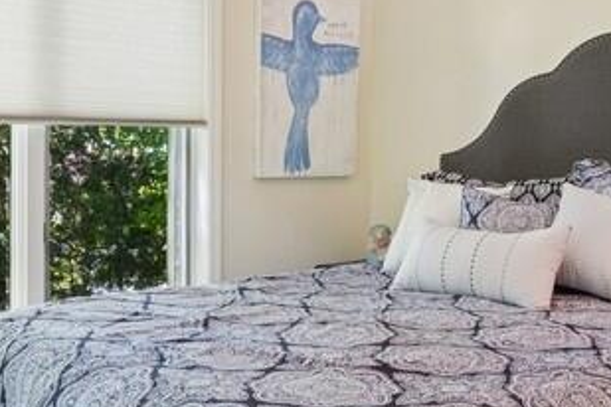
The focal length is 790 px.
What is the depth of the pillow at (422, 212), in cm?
266.0
